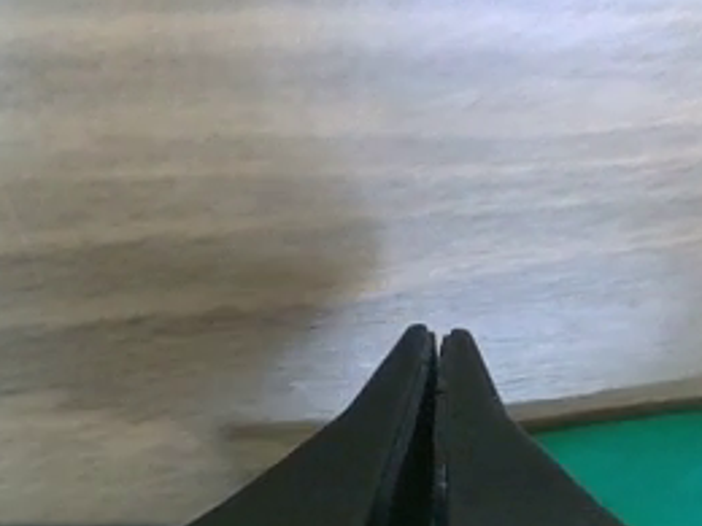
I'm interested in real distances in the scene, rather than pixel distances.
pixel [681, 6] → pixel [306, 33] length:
6.2 cm
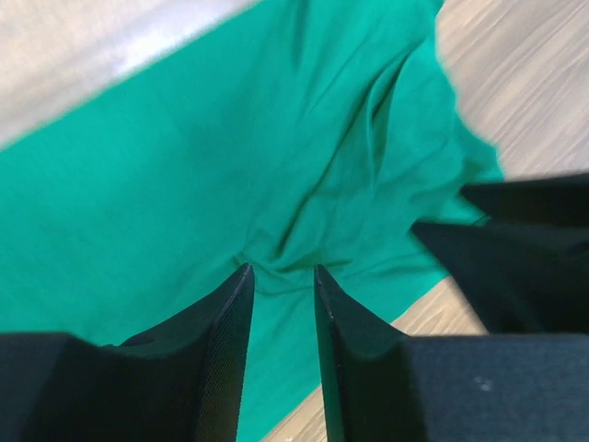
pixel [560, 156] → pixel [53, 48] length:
41.4 cm
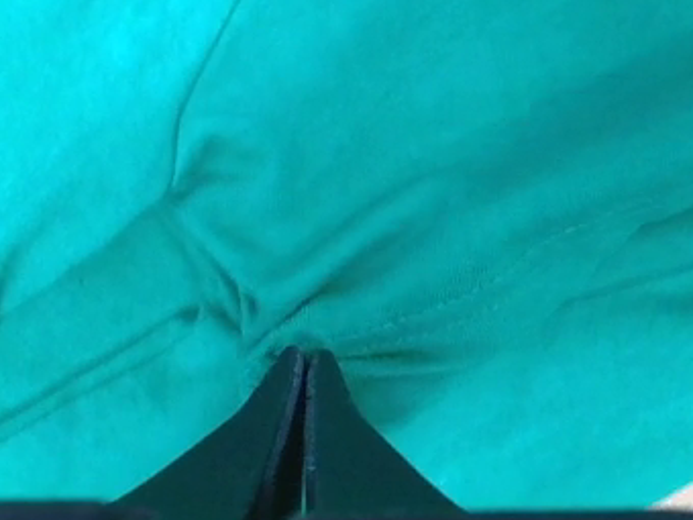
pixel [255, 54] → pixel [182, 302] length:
5.3 cm
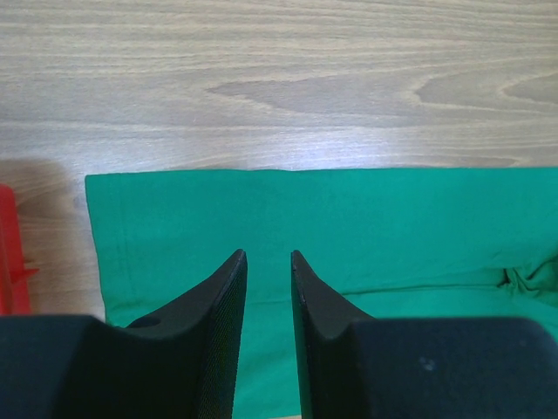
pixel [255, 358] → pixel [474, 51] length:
35.5 cm
